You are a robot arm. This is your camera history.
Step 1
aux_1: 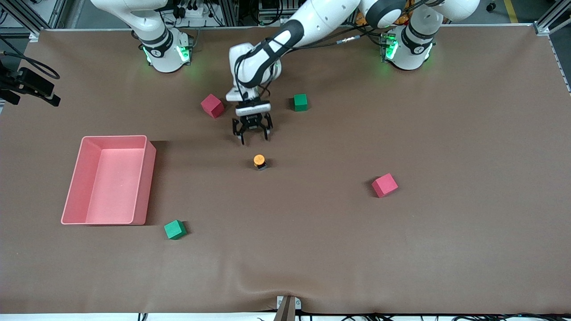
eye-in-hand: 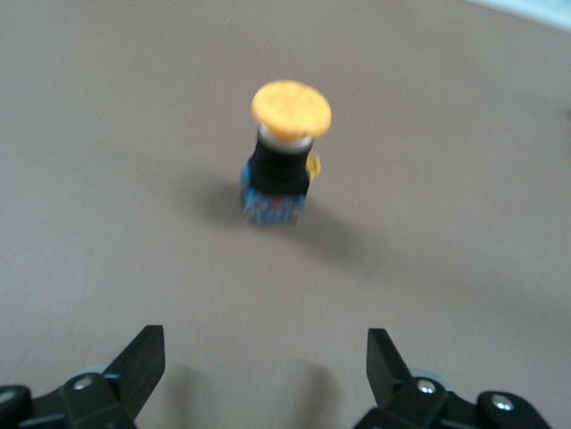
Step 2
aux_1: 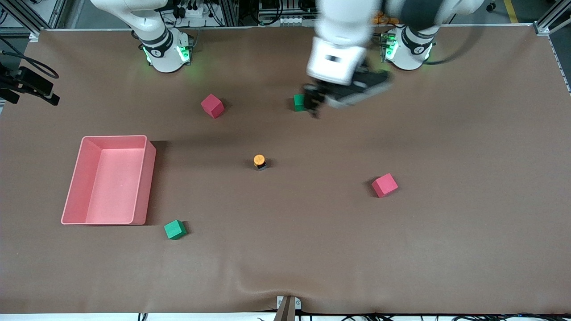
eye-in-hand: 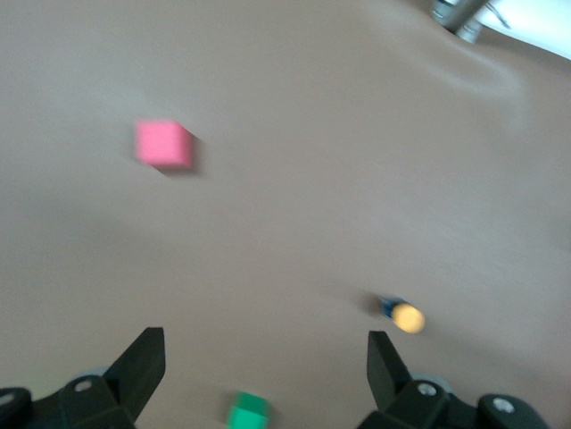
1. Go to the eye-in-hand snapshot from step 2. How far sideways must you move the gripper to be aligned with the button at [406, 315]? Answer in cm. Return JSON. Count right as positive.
{"right_cm": 18.8}
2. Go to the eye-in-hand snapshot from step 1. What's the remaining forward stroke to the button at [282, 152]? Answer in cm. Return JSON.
{"value_cm": 1.6}
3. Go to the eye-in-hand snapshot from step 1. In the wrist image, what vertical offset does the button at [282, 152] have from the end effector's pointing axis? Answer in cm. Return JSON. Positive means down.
{"down_cm": -9.4}
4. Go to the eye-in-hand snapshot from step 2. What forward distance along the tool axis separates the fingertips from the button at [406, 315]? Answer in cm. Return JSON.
{"value_cm": 34.7}
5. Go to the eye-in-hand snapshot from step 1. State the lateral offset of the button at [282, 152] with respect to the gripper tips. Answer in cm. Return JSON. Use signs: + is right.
{"right_cm": 0.7}
